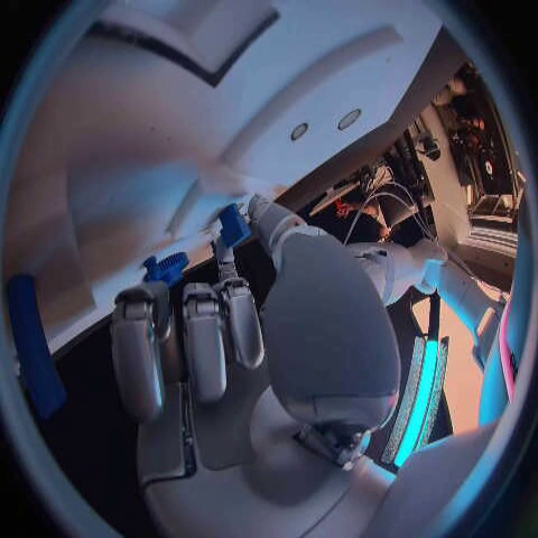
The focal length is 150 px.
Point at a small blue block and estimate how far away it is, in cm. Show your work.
Position in the image: (235, 230)
Opposite edges: (221, 231), (244, 218)
Apparent span = sqrt((244 - 221)**2 + (231 - 218)**2) = 26 px
True span ~ 2.2 cm
Distance = focal length * true span / apparent span = 150 * 2.2 / 26 = 12.7 cm
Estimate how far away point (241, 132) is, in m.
0.064
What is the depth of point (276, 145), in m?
0.078
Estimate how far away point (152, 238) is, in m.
0.095
